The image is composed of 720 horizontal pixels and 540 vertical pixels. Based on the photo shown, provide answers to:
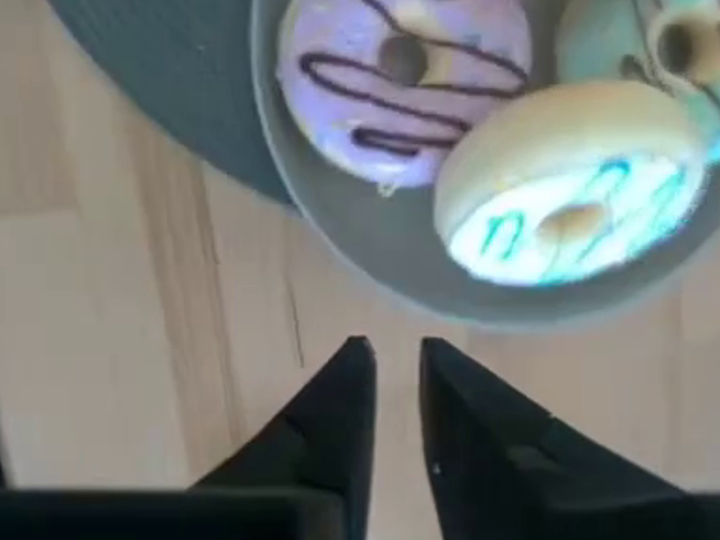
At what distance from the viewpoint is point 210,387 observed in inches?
9.54

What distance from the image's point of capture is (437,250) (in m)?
0.230

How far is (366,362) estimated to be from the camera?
94mm

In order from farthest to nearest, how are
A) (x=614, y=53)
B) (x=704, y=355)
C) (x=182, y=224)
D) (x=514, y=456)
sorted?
(x=704, y=355), (x=182, y=224), (x=614, y=53), (x=514, y=456)

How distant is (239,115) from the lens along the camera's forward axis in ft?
0.709

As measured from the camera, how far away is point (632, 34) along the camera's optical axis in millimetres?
201

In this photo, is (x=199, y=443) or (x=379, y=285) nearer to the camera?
(x=379, y=285)

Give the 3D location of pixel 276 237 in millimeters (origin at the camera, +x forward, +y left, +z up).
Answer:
(230, 32, 12)

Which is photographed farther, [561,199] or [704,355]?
[704,355]

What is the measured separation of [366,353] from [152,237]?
151mm

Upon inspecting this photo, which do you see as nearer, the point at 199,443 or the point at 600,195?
the point at 600,195

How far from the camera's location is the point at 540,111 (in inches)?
7.09

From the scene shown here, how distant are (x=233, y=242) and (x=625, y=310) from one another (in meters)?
0.167

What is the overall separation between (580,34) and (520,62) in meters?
0.024

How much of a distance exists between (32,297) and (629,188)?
0.209m

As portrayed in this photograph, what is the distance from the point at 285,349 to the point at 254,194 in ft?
0.204

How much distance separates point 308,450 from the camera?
66mm

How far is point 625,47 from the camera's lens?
0.201m

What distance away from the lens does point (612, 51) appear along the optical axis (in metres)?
0.202

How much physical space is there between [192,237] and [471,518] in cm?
17.2

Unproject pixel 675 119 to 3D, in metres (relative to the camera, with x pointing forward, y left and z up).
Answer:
(0.188, -0.097, 0.046)

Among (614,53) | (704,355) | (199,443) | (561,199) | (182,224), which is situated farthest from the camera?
(704,355)

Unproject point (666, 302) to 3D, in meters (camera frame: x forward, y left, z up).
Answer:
(0.264, -0.132, -0.014)
